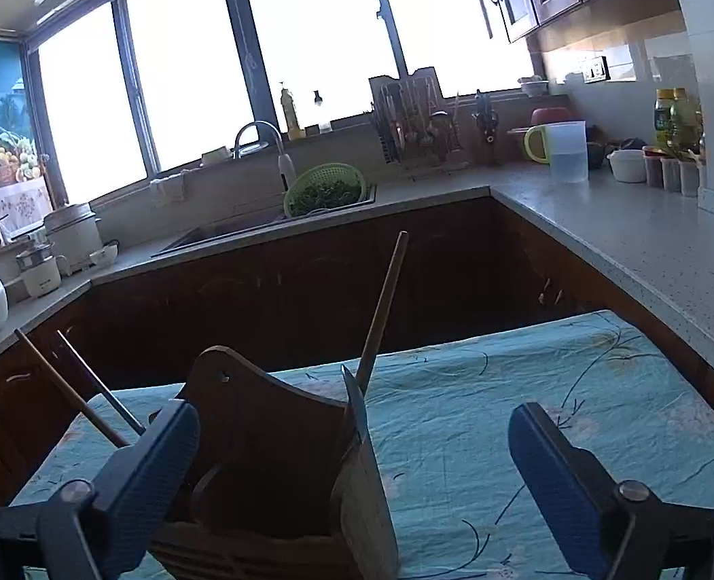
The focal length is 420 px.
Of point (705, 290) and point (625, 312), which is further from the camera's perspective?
point (625, 312)

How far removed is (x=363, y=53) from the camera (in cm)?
167.1

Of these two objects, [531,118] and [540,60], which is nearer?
[531,118]

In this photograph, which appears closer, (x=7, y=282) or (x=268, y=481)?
(x=268, y=481)

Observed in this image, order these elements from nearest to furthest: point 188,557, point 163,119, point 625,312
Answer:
point 188,557 < point 625,312 < point 163,119

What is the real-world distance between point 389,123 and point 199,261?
826 millimetres

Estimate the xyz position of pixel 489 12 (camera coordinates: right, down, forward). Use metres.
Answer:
(0.534, -1.106, 1.343)

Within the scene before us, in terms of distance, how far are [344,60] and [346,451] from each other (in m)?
1.861

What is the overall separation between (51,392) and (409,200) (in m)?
1.276

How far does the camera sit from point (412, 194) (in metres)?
1.257

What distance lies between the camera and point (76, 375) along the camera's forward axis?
1.170 metres

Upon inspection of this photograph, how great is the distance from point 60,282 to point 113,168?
79.3 centimetres

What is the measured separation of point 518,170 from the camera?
4.177ft

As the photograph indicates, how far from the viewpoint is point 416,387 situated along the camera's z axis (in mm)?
442

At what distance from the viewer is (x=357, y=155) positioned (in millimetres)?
1637

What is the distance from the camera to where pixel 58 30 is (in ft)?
5.159

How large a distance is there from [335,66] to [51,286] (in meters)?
1.529

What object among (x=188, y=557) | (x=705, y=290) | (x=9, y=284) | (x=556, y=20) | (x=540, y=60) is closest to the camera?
(x=188, y=557)

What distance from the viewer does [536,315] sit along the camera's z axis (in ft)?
3.007

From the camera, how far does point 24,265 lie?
1.247 metres

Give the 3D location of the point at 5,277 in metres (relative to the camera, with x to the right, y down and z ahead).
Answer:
(-1.522, -0.052, 1.335)

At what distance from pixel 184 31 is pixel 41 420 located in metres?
1.820

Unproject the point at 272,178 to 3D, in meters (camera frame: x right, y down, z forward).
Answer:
(-0.354, -0.471, 1.699)
